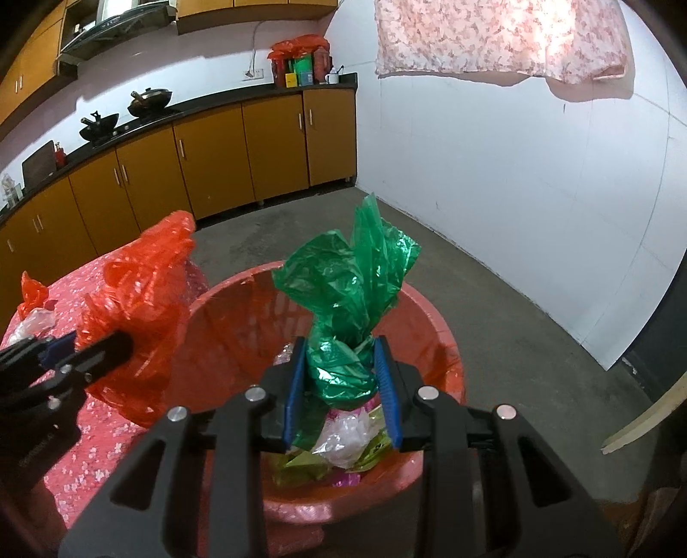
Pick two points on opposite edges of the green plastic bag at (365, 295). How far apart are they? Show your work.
Physical span ≈ 6.8 cm
Opposite edges: (307, 347), (419, 248)
Span in pixels = √((419 − 307)² + (347 − 248)²) = 149 px
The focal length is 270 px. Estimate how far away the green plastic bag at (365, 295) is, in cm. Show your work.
Distance = focal length × physical span / span in pixels = 270 × 6.8 / 149 = 12.3 cm
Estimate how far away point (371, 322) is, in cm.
11.7
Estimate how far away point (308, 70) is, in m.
1.443
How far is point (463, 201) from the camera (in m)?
1.085
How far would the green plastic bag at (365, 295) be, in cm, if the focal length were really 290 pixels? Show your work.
Distance = focal length × physical span / span in pixels = 290 × 6.8 / 149 = 13.2 cm
